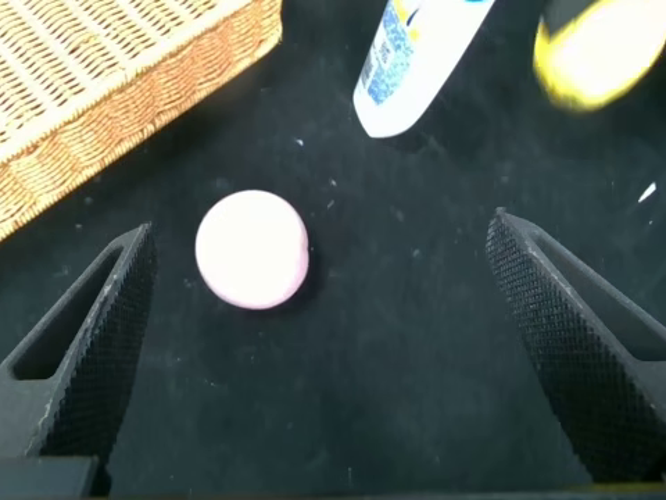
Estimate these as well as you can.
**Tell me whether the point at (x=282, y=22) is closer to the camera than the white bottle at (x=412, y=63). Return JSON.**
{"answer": false}

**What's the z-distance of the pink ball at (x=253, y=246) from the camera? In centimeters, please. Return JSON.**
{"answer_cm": 25}

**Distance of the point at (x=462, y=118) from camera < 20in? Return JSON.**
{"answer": true}

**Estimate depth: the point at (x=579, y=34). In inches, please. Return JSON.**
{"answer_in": 11}

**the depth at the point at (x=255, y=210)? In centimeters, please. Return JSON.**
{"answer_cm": 25}

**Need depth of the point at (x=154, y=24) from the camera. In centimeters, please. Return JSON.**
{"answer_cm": 24}

